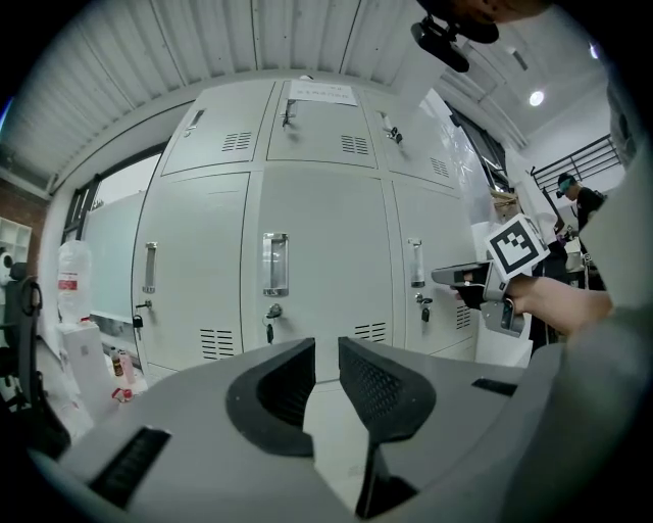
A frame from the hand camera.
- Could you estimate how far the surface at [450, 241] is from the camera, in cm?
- 34.6 cm.
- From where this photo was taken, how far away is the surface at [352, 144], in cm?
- 33.2 cm.
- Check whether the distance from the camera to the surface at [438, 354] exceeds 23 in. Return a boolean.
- False
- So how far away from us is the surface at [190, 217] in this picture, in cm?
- 24.9 cm.
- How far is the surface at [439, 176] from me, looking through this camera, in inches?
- 14.7 in.
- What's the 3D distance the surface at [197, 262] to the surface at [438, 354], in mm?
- 580 mm.
